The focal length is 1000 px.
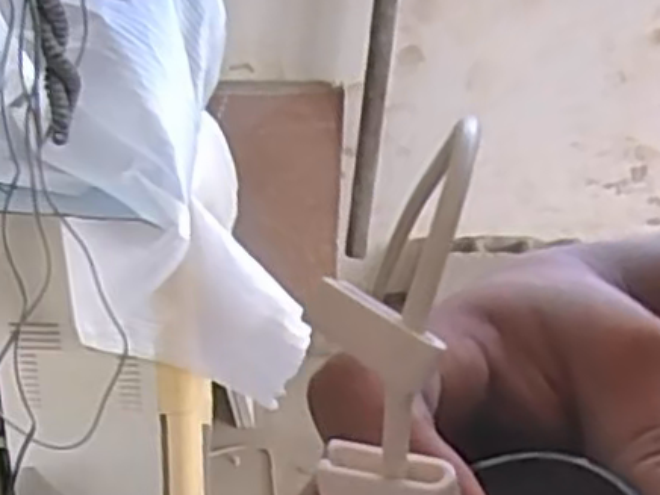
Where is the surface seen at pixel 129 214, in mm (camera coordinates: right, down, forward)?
(-231, -39, 1136)

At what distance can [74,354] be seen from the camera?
1.34 m

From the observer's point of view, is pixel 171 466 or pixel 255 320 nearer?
pixel 255 320

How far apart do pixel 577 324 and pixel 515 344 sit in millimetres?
17

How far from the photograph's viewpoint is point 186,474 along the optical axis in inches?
60.52

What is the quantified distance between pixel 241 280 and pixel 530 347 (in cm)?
107.5

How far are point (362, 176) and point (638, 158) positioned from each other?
1.930 feet

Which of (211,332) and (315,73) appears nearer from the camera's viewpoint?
(211,332)

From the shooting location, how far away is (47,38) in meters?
0.73

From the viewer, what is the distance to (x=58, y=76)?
74.7 cm

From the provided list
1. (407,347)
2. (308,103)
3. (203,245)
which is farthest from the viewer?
(308,103)

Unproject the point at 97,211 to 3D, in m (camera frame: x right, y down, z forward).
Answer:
(-0.271, -0.043, 1.144)

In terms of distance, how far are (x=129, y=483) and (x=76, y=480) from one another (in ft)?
0.28

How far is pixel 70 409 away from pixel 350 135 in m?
1.02

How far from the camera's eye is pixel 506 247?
2.21 metres

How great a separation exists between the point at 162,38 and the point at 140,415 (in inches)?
21.41

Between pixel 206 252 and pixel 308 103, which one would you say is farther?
pixel 308 103

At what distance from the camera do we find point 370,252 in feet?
7.28

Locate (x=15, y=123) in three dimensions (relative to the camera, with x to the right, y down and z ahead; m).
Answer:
(-0.369, -0.147, 1.142)

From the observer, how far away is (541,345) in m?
0.25

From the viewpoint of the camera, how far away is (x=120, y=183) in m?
1.13

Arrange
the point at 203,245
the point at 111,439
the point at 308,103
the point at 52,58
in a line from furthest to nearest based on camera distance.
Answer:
1. the point at 308,103
2. the point at 111,439
3. the point at 203,245
4. the point at 52,58

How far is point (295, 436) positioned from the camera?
198.2 cm
